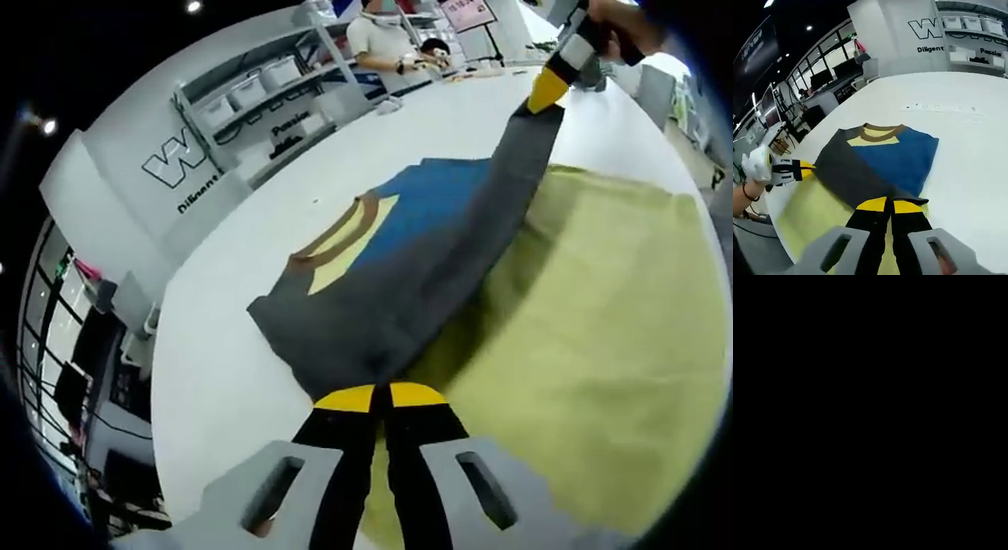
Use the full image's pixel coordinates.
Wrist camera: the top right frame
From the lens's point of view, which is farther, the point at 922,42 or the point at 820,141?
the point at 922,42

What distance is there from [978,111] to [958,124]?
114 millimetres

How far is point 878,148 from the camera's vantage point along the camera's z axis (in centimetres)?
29.1

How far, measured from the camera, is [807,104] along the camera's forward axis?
2.45 m

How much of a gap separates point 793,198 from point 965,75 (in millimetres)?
1048

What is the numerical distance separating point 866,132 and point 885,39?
2.35 meters

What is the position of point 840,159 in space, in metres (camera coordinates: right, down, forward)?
(-0.076, 0.057, 0.301)

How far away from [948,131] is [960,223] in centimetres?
21.3

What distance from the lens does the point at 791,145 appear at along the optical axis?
108.47 inches

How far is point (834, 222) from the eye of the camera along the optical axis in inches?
7.18

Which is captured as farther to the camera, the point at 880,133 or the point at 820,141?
the point at 820,141

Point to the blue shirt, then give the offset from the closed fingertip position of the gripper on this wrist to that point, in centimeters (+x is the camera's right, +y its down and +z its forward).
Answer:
(891, 157), offset (1.6, -1.8, 13.0)

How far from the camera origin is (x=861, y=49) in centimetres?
199.8

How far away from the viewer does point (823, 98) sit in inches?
83.25

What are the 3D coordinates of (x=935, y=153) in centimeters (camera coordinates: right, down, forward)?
(13.3, 3.2, 22.0)

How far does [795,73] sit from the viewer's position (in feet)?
13.95

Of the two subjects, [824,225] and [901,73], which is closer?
[824,225]

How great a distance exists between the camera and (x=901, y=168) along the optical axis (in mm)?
220
